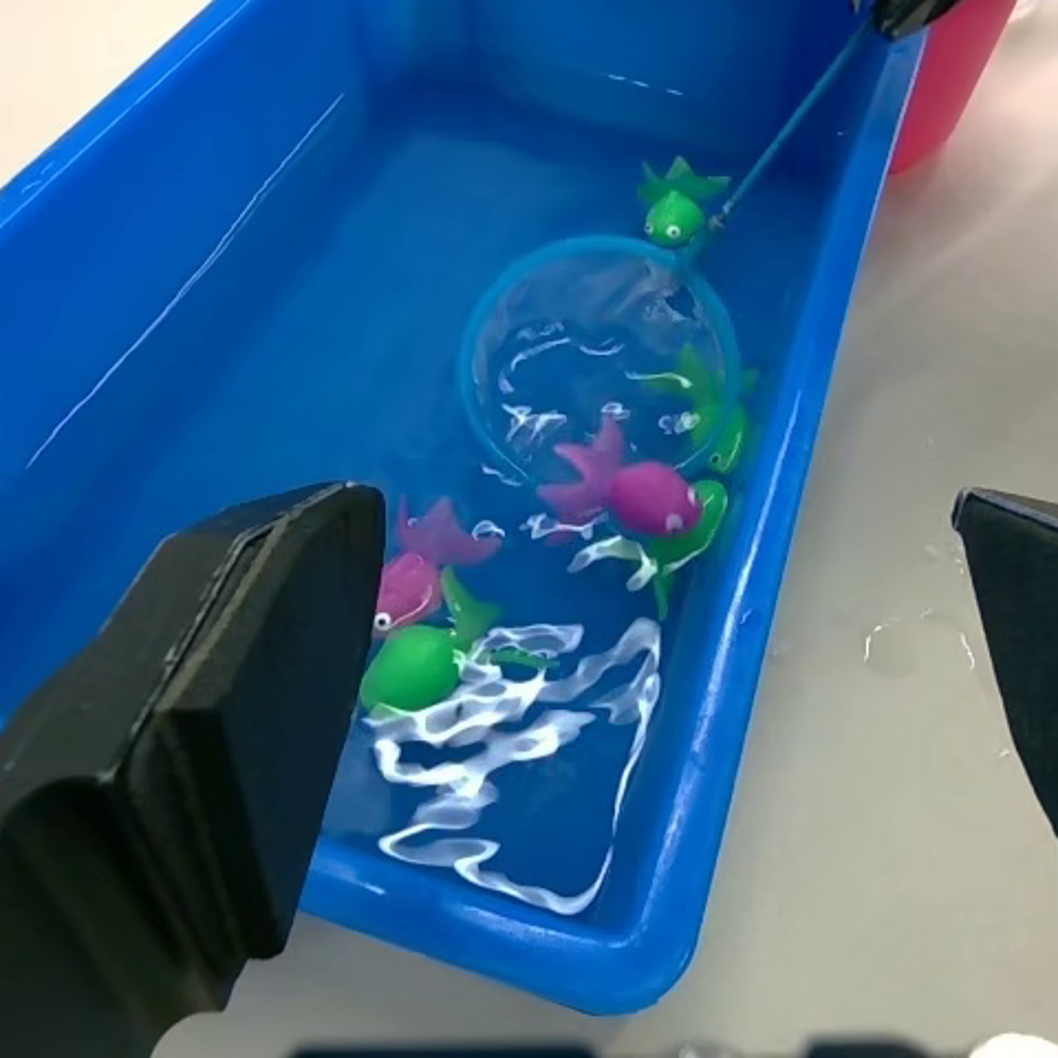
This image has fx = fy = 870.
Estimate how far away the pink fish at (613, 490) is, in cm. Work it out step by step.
Real size: about 3.6 cm
Edges: (559, 445), (666, 534)
Apparent size = sqrt((666 - 559)^2 + (534 - 445)^2) = 139 px
Depth = focal length * real size / apparent size = 870 * 3.6 / 139 = 22.5 cm
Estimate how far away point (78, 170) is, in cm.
19.5
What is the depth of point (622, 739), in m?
0.194
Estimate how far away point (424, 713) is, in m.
0.188
